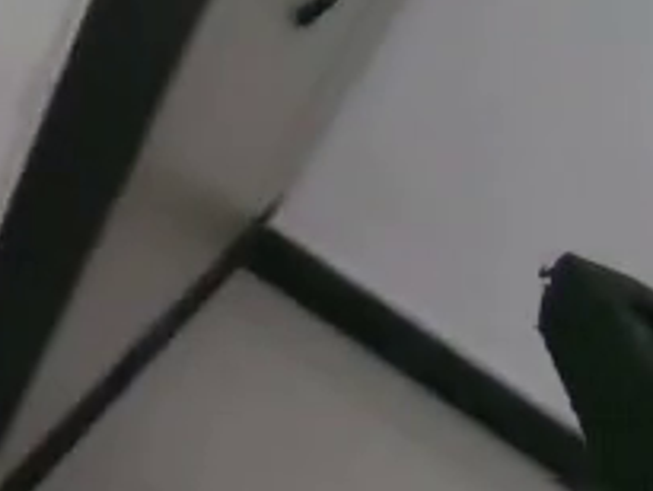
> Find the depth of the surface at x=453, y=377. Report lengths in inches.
I'd estimate 53.5 in.
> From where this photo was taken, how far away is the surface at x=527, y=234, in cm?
Depth: 127.9 cm.
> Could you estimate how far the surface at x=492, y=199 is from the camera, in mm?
About 1270 mm.
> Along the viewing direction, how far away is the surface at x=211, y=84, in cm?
67.4 cm or so.
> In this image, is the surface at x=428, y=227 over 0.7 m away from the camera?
Yes
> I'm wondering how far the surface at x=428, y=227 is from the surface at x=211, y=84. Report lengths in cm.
Best guess: 66.1 cm.
